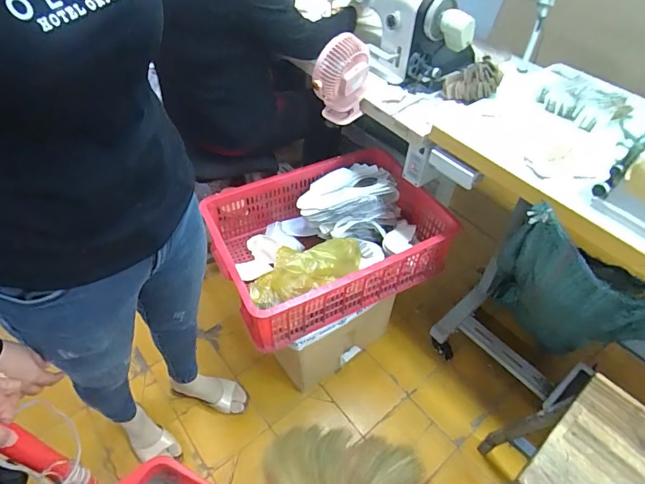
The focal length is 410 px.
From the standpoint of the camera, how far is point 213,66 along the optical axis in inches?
39.95

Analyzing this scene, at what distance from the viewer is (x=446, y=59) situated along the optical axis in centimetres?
109.8

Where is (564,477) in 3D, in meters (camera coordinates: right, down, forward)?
(0.371, 0.361, 0.627)

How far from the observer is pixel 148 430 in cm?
114.2

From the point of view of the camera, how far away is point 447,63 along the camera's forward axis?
1.122m

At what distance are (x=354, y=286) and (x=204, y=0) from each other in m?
0.749

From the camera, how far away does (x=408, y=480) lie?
1.129 meters

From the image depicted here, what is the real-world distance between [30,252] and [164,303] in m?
0.368

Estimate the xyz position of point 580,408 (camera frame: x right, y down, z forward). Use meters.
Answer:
(0.437, 0.281, 0.692)

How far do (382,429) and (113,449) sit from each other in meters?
0.795

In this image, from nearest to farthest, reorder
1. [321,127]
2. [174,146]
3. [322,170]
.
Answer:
[174,146] < [322,170] < [321,127]

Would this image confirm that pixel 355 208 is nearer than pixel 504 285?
Yes

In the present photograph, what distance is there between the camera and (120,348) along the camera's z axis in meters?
0.721

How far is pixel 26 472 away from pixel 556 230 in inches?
36.46

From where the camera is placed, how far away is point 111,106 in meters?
0.445

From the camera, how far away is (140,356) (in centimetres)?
131.1

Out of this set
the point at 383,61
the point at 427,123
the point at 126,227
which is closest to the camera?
the point at 126,227

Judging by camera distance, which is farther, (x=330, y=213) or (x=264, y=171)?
(x=264, y=171)

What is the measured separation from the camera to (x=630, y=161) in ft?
2.256

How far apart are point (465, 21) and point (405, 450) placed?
1.136 meters

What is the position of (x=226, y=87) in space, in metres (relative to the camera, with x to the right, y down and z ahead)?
(-0.255, -0.408, 1.079)

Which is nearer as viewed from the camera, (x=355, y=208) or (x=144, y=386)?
(x=355, y=208)

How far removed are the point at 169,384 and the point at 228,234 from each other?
0.505 metres
